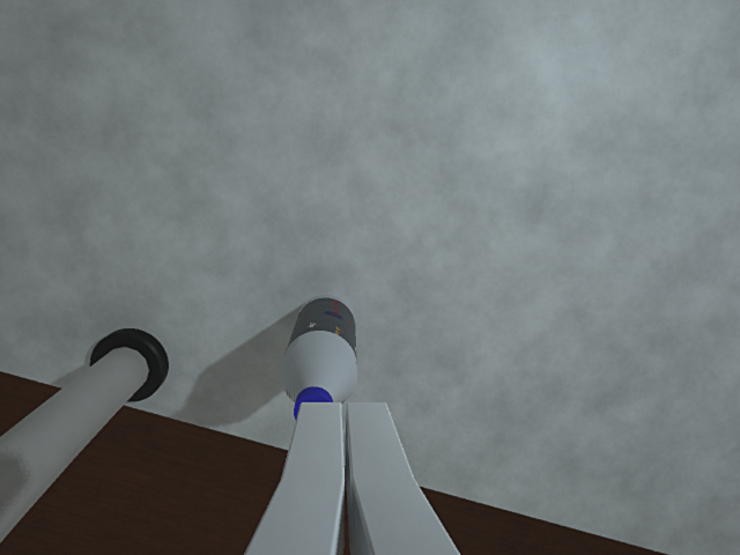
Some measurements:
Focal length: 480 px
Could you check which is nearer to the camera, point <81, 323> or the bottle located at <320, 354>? Closer: the bottle located at <320, 354>
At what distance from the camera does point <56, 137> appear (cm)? Maybe 51.1 centimetres.
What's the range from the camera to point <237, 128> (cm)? Approximately 51.9 centimetres.
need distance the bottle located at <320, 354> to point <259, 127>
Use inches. Just about 10.7 inches.
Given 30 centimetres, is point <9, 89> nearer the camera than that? no
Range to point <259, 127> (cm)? Point <259, 127> sits about 52.0 centimetres away.
